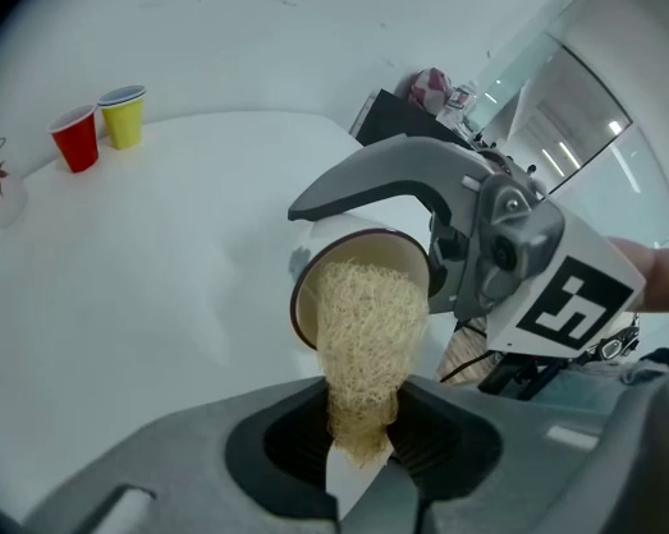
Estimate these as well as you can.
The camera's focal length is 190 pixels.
**The point at x=274, y=217: more than 100 mm from the lens or not?
(A) Yes
(B) No**
(A) Yes

**Is the distance from the camera to the point at x=398, y=129 greater than the distance to the point at x=292, y=115?
(A) Yes
(B) No**
(A) Yes

**Looking at this photo, what's the depth of the point at x=262, y=394?
(A) 64 mm
(B) 22 mm
(C) 38 mm**
(A) 64 mm

**Estimate how far from the lens the point at x=248, y=231 is.
(A) 396 mm
(B) 221 mm
(C) 123 mm
(D) 69 mm**
(B) 221 mm

**The point at x=532, y=253 is how far from the camera?
(A) 57 mm
(B) 390 mm
(C) 205 mm
(D) 108 mm**
(A) 57 mm

**I want to know how far the point at x=262, y=394 is from the point at x=532, y=253.
(A) 40 mm
(B) 124 mm
(C) 23 mm
(D) 71 mm**
(B) 124 mm

**what depth is the point at x=221, y=314 at
(A) 164 mm
(B) 298 mm**
(A) 164 mm

**Distance from the point at x=221, y=314 to the point at x=274, y=217?
(A) 136 mm
(B) 69 mm
(C) 18 mm
(D) 35 mm**
(A) 136 mm

